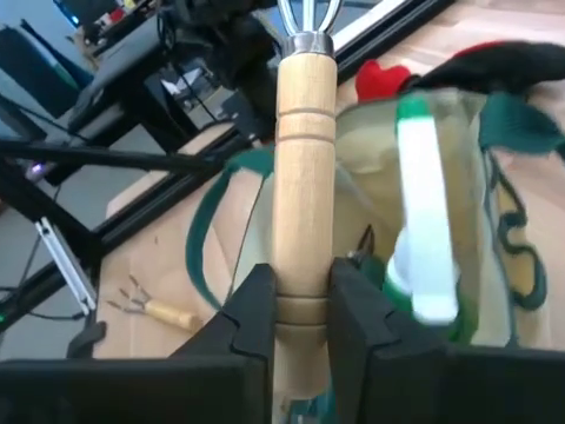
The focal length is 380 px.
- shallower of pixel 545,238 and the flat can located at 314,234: Flat can not visible
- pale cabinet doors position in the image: Pale cabinet doors not found
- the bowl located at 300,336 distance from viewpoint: Not in this picture
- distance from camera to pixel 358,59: 0.575 metres
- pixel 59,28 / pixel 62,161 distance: 4.461 metres
